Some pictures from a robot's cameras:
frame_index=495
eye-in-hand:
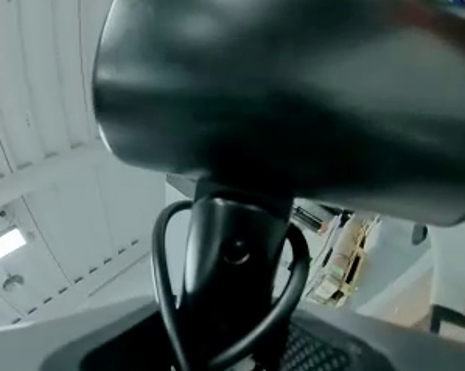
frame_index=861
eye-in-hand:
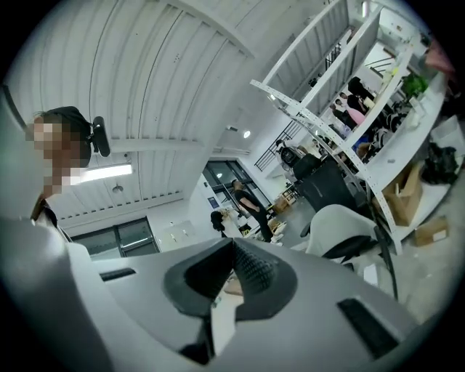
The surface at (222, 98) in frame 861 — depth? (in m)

1.63

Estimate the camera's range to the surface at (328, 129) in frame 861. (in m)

0.55

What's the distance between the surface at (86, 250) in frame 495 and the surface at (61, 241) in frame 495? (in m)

0.41

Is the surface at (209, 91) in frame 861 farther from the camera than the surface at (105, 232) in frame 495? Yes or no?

No.

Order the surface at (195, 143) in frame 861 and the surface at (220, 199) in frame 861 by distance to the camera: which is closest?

surface at (195, 143) in frame 861

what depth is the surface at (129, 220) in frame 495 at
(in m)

2.87

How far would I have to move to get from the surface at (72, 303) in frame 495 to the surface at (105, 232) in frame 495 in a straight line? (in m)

1.05

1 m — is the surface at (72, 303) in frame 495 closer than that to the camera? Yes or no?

No.

